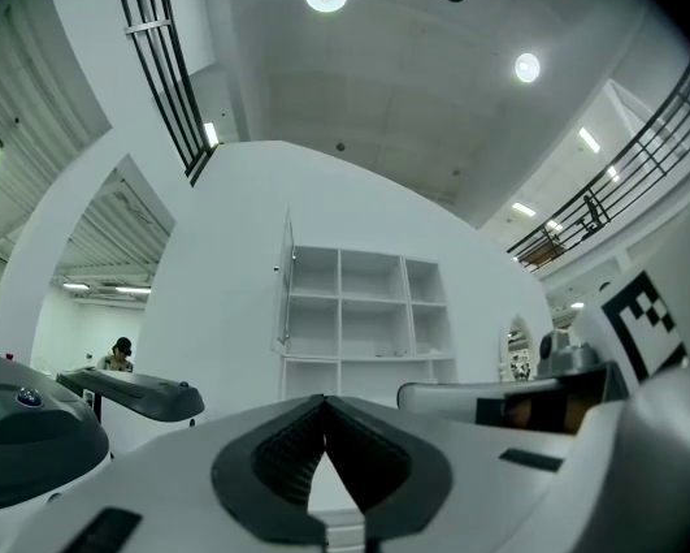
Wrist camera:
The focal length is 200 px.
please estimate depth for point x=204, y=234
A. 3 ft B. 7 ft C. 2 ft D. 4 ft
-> D
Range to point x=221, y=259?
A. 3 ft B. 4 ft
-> B
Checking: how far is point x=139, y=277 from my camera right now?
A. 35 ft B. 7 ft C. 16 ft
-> B
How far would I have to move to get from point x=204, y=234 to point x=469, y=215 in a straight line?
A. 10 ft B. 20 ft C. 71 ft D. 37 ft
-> B
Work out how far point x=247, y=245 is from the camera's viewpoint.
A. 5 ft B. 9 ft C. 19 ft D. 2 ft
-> A
